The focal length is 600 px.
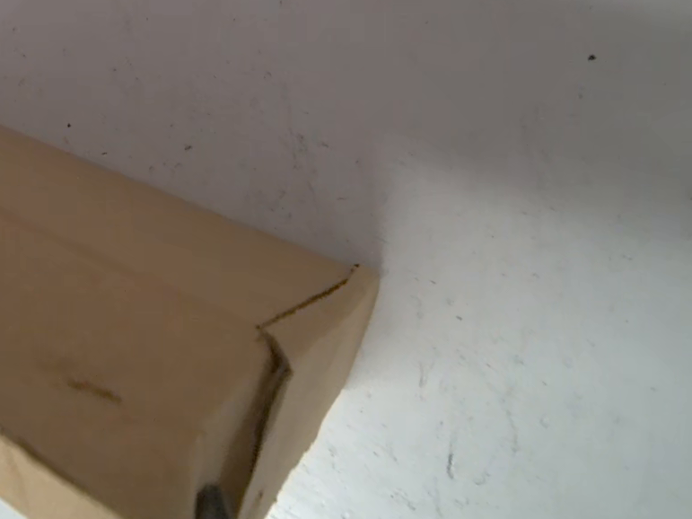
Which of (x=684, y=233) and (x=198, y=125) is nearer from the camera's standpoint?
(x=684, y=233)

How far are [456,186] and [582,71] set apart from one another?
0.210ft

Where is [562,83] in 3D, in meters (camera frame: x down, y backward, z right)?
(-0.068, -0.268, 0.083)

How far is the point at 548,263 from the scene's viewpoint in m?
0.267

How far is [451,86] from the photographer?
0.892ft

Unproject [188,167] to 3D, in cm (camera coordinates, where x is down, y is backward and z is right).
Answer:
(-4.2, -28.4, -7.6)

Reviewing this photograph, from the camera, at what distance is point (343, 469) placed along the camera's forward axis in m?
0.274

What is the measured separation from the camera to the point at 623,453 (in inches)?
10.38

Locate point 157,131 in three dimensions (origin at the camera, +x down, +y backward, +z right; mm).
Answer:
(-60, -287, -94)

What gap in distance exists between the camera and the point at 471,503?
0.269 meters

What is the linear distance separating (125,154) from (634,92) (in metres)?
0.220

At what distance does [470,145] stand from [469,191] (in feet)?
0.059

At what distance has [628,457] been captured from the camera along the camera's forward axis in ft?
0.864

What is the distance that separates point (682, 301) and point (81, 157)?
0.261m

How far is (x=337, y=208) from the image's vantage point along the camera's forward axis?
0.905ft

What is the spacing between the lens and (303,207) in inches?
10.93

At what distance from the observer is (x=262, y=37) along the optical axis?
11.08 inches

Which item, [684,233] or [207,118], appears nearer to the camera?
[684,233]

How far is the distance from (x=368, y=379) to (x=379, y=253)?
0.049 metres

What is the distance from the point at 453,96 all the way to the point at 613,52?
60mm
